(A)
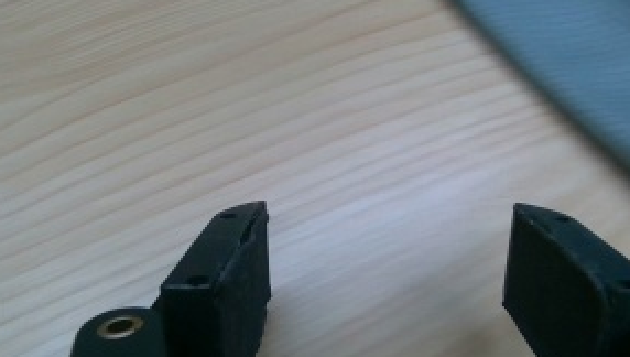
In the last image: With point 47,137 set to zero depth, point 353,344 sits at -0.03 m.
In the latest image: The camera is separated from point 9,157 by 0.13 m.
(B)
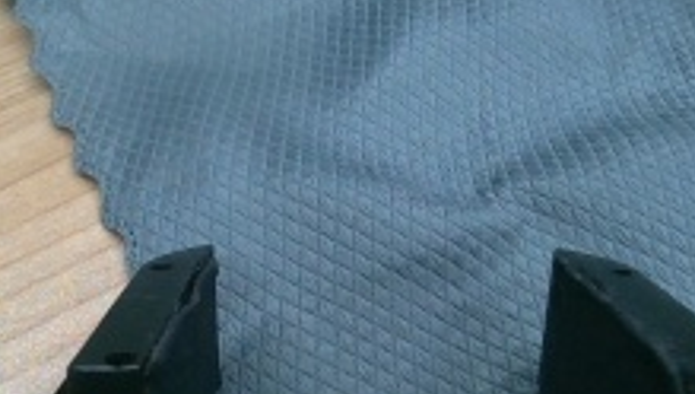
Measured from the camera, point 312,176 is 0.13 m away.
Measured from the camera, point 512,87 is 0.14 m away.
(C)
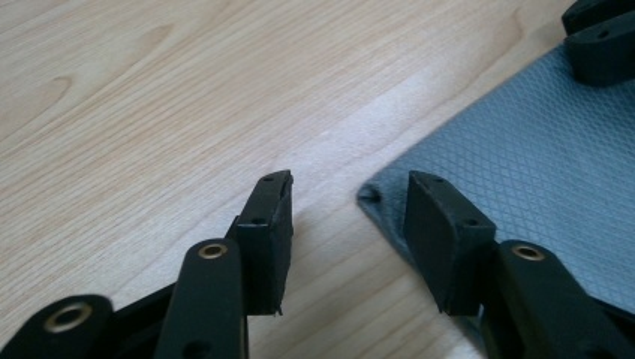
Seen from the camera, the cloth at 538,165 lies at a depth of 0.12 m.
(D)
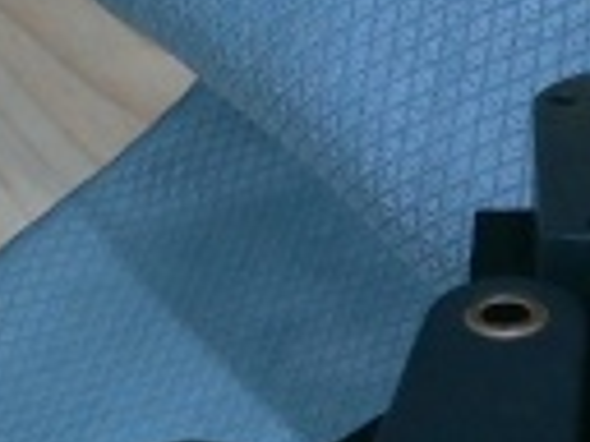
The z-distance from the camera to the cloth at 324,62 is 0.12 m.
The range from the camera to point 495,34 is 0.11 m.
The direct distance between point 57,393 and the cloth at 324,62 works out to 0.10 m.
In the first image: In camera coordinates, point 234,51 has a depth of 0.16 m.
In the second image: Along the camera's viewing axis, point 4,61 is 0.15 m out.
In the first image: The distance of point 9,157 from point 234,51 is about 0.07 m.
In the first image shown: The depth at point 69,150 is 0.14 m.
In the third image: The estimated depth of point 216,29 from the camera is 0.15 m.
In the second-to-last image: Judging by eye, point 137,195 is 0.12 m from the camera.
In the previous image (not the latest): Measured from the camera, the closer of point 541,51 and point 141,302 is point 141,302.
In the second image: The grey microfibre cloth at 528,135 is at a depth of 0.13 m.
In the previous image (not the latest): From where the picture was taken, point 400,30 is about 0.15 m away.
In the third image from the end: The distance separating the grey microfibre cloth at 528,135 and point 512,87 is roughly 0.02 m.
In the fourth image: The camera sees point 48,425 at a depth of 0.19 m.
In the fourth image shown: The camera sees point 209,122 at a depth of 0.21 m.
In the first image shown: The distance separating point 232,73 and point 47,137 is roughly 0.06 m.
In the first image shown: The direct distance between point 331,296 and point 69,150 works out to 0.08 m.
